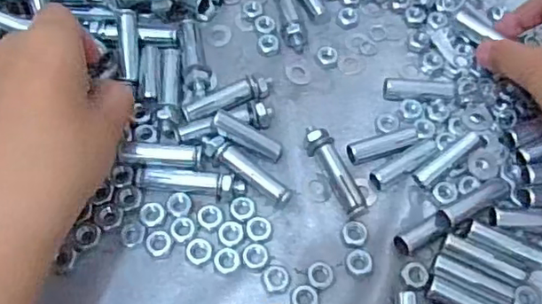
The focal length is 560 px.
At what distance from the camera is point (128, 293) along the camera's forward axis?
26.7 cm

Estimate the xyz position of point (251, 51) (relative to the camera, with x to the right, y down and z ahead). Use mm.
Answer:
(-12, -61, 341)

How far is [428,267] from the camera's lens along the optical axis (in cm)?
27.7

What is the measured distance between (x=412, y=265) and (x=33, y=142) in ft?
0.595

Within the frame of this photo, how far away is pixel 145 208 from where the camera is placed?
28.6 centimetres

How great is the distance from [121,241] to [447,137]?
0.599ft

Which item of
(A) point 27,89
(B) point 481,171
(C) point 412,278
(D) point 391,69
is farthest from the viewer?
(D) point 391,69

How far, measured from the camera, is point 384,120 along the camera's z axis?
1.038ft

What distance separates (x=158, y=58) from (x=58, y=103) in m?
0.105

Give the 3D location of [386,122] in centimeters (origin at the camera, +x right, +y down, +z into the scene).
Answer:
(6.5, -1.6, 31.7)

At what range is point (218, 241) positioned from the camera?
0.916 ft

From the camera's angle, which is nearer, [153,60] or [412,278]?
[412,278]

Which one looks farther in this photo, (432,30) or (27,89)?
(432,30)

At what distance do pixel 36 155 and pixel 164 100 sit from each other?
10.5 centimetres

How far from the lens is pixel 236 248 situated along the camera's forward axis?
0.910ft

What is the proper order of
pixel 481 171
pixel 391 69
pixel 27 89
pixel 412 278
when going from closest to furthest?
pixel 27 89 < pixel 412 278 < pixel 481 171 < pixel 391 69

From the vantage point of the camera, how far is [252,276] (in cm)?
27.3

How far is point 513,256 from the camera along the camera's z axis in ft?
0.909

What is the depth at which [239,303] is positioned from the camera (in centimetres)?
26.7

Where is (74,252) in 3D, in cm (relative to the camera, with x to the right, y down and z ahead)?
(-9.5, 4.9, 27.2)

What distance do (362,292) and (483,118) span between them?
125mm

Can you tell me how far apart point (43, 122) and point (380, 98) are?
19.1cm

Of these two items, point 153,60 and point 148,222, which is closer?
point 148,222
